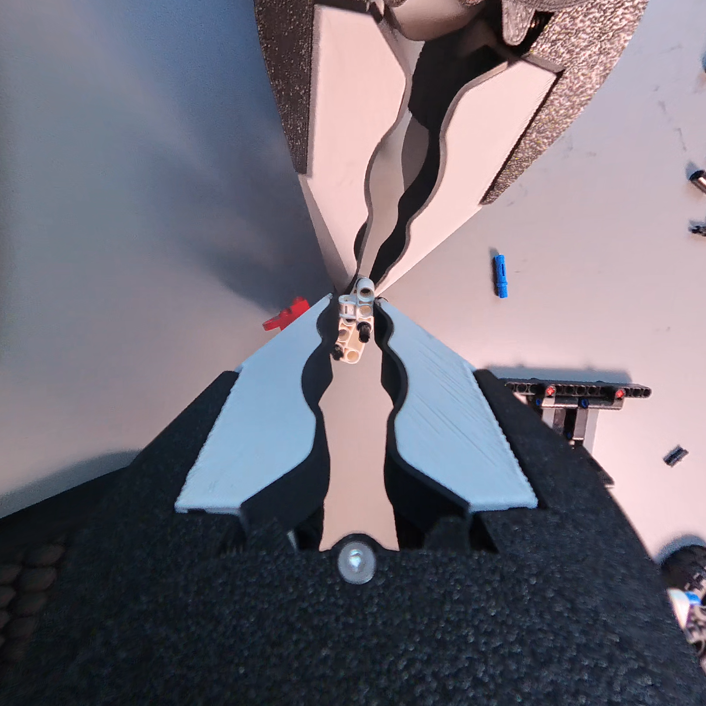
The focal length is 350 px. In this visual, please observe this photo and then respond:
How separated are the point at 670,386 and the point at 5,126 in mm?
388

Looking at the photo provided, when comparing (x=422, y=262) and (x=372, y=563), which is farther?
(x=422, y=262)

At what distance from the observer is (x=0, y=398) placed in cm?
17.6

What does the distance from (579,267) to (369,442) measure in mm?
161

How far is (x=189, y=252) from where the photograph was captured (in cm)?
16.9

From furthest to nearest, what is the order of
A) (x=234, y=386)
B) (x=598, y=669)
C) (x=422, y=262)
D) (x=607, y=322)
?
(x=607, y=322) > (x=422, y=262) > (x=234, y=386) > (x=598, y=669)

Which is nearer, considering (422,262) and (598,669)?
(598,669)

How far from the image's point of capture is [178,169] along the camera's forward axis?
158mm

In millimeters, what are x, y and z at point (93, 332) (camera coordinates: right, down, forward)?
(-126, -11, 174)

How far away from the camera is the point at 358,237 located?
0.130 metres

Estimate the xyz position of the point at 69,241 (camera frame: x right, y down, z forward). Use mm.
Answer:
(-128, -51, 160)

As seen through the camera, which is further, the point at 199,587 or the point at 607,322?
the point at 607,322

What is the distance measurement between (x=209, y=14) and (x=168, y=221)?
8.7 centimetres

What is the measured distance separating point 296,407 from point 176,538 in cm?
3.4

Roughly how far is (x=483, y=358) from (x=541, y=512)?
0.155 metres

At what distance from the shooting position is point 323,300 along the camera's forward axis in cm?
12.6

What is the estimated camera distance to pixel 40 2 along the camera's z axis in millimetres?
134

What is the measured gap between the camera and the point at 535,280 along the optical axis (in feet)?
0.655

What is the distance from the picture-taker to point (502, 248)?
191 millimetres

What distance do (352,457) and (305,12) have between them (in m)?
0.198

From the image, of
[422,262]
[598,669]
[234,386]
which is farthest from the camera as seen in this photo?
[422,262]

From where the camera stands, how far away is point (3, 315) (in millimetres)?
166

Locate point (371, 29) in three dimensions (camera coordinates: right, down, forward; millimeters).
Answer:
(5, -77, 80)
